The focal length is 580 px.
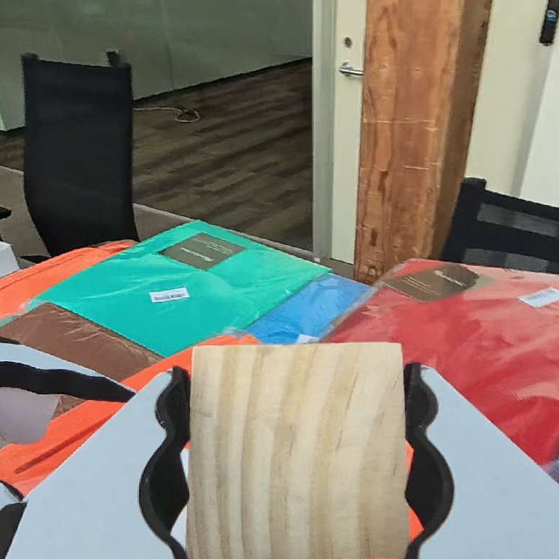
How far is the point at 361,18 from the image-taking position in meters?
2.701

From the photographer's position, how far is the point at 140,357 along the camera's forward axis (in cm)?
58.7

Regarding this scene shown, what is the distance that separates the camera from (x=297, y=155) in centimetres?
486.8

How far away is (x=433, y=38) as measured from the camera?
109.7cm

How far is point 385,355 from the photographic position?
131 millimetres

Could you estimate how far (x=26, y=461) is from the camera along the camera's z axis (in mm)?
384

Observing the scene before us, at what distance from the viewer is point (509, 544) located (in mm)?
74
